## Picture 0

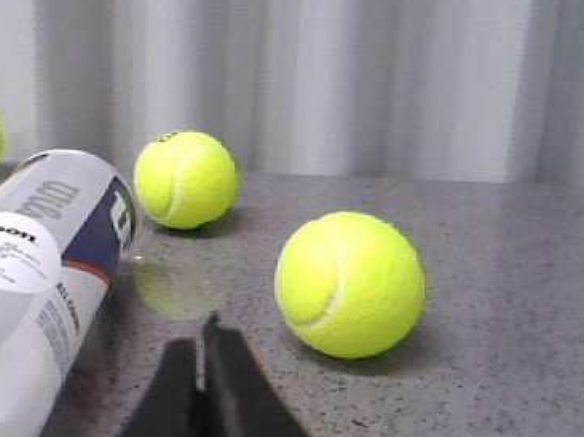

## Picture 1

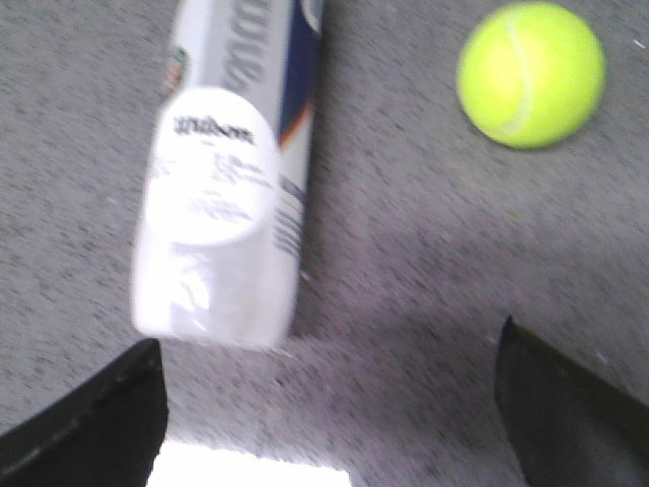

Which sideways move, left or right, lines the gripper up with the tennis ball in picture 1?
Right
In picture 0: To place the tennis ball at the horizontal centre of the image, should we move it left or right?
Right
